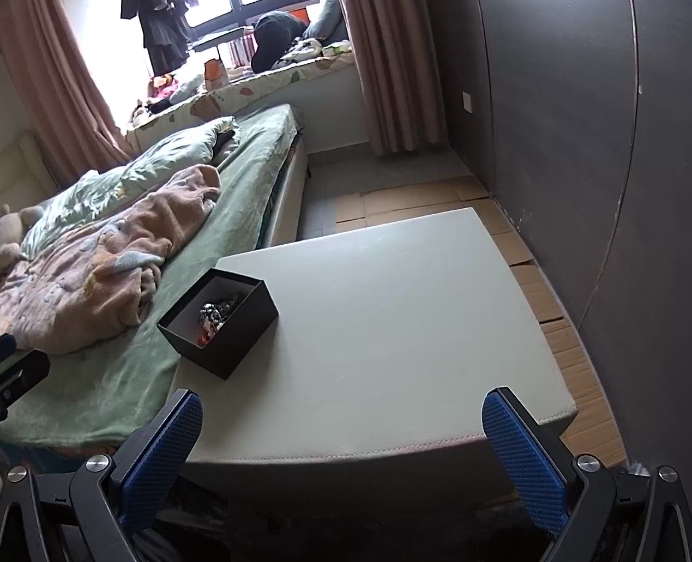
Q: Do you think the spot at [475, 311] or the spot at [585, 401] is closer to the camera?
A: The spot at [475, 311].
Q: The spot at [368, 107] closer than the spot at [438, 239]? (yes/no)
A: No.
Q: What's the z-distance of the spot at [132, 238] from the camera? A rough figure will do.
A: ~24 inches.
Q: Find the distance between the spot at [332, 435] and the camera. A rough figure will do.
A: ~11 inches.
